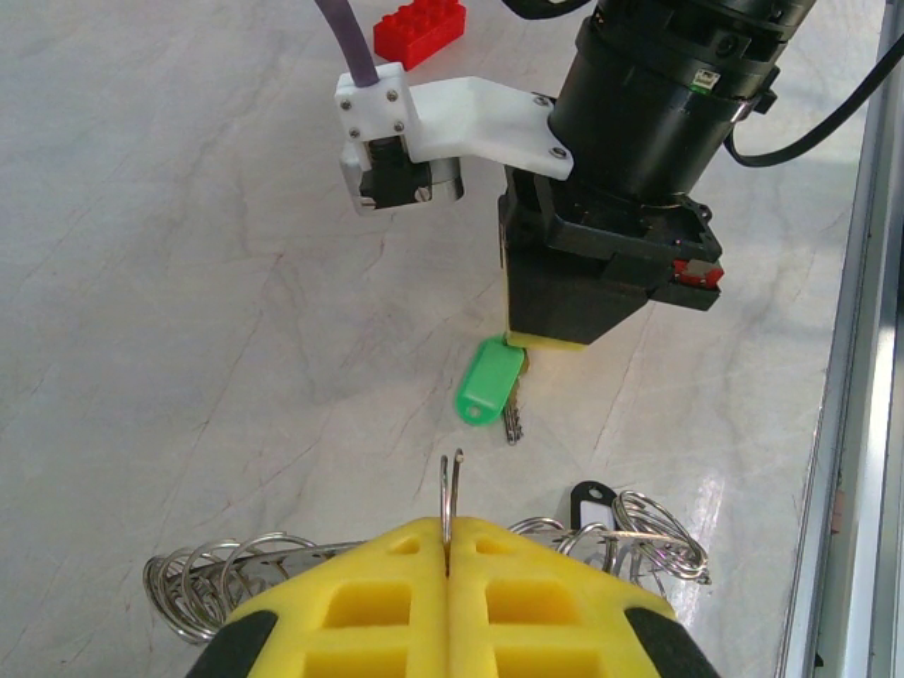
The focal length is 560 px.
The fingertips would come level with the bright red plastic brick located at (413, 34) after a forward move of 35 cm.
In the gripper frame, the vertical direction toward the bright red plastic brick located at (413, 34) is up.
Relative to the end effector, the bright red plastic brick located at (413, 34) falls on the left.
